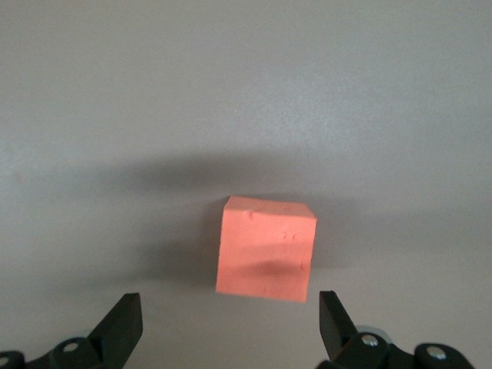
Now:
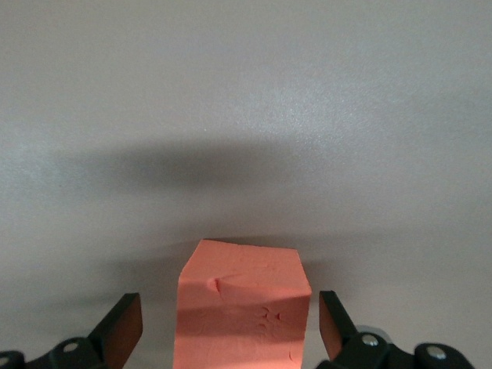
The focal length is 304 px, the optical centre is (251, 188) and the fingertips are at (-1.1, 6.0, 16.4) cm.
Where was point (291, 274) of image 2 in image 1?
[302, 214]
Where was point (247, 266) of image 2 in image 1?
[269, 209]
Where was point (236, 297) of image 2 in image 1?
[263, 222]
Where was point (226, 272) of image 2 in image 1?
[255, 209]
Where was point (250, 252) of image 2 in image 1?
[269, 204]
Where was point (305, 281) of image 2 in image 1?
[312, 215]
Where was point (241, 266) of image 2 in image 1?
[265, 209]
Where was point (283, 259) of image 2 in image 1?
[295, 206]
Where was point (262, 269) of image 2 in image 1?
[280, 210]
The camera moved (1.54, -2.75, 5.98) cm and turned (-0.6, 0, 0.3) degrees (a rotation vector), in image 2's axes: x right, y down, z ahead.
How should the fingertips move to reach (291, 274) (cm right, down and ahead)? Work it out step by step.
In image 1: (302, 214)
Lens distortion: small
Without the rotation = (302, 214) rotated by (0.6, 0, -0.3) degrees = (302, 211)
Parallax in y = 211 - 274 = -63 px
Pixels from centre = 211 - 188 = 23 px
Depth = (focal length * move down - pixels from centre * move ahead) / parallax = (304 * (-2.75) - 23 * 5.98) / (-63) = (-836 - 137.54) / (-63) = -973.54 / (-63) = 15.5 cm
Right of the camera = (x - centre x) * depth / focal length = (291 - 251) * 15.5 / 304 = 2.0 cm
Down from the camera = (y - centre y) * depth / focal length = (274 - 188) * 15.5 / 304 = 4.4 cm
Offset = (right, down, depth) - fingertips = (2.0, 4.4, 15.5) - (-1.1, 6.0, 16.4) = (3.1, -1.6, -0.9) cm
Would the fingertips close on that exact spot? maybe
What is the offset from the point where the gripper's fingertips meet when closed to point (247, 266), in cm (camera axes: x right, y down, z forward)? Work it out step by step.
In image 1: (269, 209)
Lens distortion: small
Without the rotation = (269, 209) rotated by (0.6, 0, -0.3) degrees = (269, 206)
Parallax in y = 206 - 266 = -60 px
Pixels from centre = 206 - 188 = 18 px
Depth = (focal length * move down - pixels from centre * move ahead) / parallax = (304 * (-2.75) - 18 * 5.98) / (-60) = (-836 - 107.64) / (-60) = -943.64 / (-60) = 15.7 cm
Right of the camera = (x - centre x) * depth / focal length = (247 - 251) * 15.7 / 304 = -0.2 cm
Down from the camera = (y - centre y) * depth / focal length = (266 - 188) * 15.7 / 304 = 4.0 cm
Offset = (right, down, depth) - fingertips = (-0.2, 4.0, 15.7) - (-1.1, 6.0, 16.4) = (0.9, -2.0, -0.7) cm
Would the fingertips close on that exact spot? no
